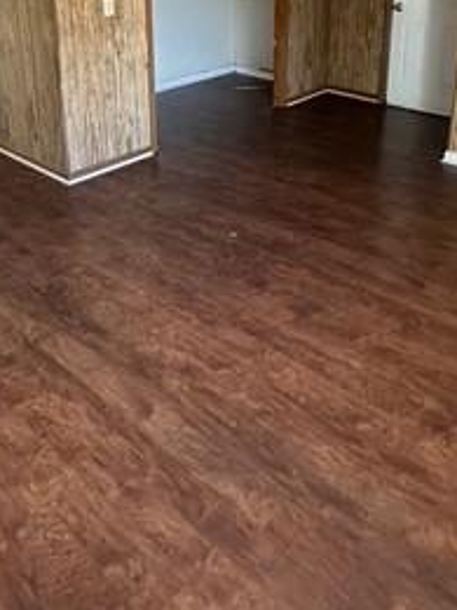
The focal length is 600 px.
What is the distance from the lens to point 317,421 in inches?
91.0

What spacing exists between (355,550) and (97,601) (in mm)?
700

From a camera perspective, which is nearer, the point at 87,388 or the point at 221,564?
the point at 221,564

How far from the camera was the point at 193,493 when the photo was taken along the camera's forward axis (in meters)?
2.09

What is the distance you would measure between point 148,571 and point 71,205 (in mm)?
2283

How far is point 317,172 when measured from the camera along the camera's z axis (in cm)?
405

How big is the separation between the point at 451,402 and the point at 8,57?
3.38 meters

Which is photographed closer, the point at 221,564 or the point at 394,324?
the point at 221,564

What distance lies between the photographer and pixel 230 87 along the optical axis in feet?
19.0

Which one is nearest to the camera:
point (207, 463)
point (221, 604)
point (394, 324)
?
point (221, 604)

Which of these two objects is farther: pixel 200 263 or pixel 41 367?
pixel 200 263

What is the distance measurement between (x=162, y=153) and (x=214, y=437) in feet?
8.61

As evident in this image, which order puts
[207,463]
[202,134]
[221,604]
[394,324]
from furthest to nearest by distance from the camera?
1. [202,134]
2. [394,324]
3. [207,463]
4. [221,604]

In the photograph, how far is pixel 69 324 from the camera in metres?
2.74

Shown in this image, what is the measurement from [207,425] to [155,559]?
474mm

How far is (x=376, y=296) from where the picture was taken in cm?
289

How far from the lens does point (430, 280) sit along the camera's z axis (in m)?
2.98

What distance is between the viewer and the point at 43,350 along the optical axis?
261 cm

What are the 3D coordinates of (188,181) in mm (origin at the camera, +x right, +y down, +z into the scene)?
(-264, -833, 3919)

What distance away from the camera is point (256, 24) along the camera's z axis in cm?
583

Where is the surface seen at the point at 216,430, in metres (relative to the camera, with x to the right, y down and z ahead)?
(-0.04, 0.38, 2.28)

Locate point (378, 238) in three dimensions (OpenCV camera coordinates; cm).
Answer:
(82, -39, 331)

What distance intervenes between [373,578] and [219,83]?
16.6ft
